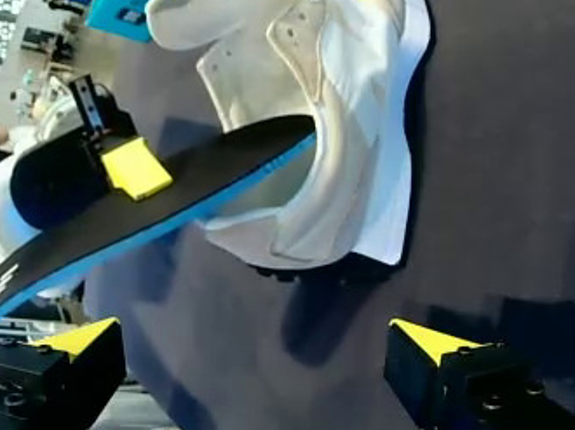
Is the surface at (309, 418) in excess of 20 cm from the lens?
Yes.
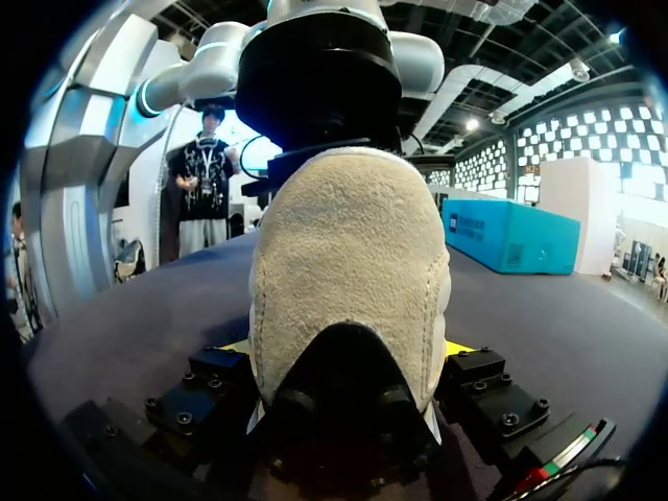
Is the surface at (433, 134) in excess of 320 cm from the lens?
Yes.
